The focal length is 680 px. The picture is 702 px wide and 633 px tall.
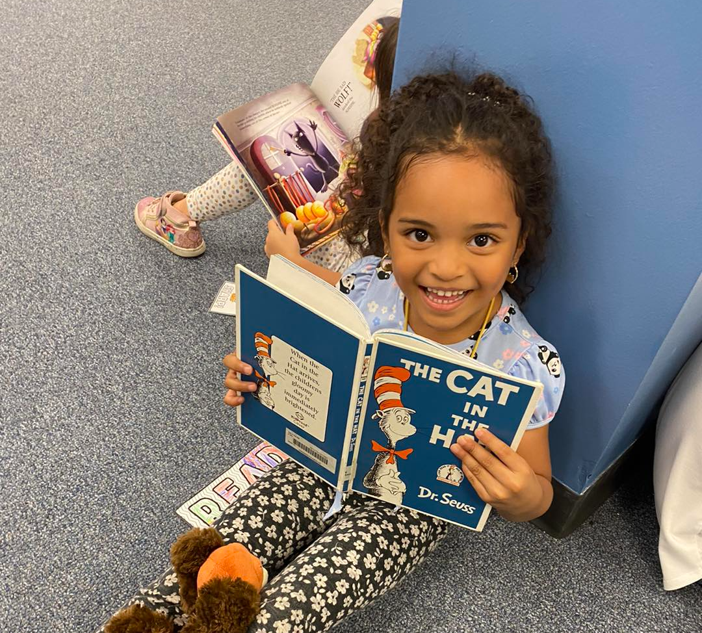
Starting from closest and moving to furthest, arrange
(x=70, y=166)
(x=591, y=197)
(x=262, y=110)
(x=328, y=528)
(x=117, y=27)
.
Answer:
1. (x=591, y=197)
2. (x=328, y=528)
3. (x=262, y=110)
4. (x=70, y=166)
5. (x=117, y=27)

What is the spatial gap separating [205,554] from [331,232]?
25.0 inches

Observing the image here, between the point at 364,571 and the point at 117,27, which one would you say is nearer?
the point at 364,571

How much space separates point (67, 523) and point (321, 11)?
1.86m

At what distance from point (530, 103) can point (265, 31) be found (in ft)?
5.33

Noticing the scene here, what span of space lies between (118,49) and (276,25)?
50cm

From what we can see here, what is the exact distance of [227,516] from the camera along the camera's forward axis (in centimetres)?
87

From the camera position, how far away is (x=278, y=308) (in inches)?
30.0

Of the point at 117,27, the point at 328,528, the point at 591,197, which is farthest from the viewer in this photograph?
the point at 117,27

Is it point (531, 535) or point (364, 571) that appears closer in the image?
point (364, 571)

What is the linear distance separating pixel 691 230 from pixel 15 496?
39.2 inches

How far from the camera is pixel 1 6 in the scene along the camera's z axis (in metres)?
2.15

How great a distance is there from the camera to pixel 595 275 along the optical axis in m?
0.79

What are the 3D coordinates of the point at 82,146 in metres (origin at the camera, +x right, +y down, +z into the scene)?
(-0.66, -0.42, 1.69)

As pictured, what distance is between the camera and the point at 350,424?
79cm

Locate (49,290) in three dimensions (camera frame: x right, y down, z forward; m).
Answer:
(-0.60, -0.05, 1.36)

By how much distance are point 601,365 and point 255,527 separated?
475 millimetres

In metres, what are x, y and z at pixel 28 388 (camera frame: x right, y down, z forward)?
(-0.56, 0.13, 1.19)

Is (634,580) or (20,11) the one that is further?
(20,11)

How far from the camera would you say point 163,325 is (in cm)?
133

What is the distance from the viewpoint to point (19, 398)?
3.86ft

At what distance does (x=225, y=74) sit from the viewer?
1.97 meters

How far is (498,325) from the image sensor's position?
85 centimetres
